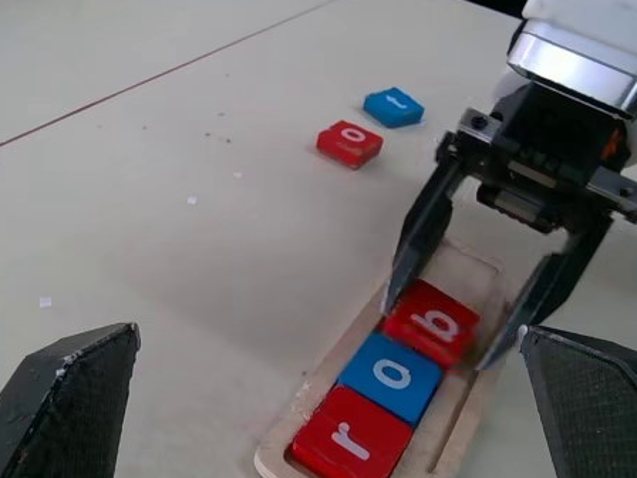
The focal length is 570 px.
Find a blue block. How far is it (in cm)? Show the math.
Position in the image: (387, 373)
Endpoints: (355, 354), (430, 398)
Size in the image = √((430 − 355)² + (398 − 354)²) = 87 px
Actual size ≈ 3.1 cm
Distance from the camera = focal length × actual size ÷ size in the image = 570 × 3.1 ÷ 87 = 20.3 cm
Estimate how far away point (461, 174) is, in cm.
22.8
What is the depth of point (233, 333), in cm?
21.5
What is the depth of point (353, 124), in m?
0.332
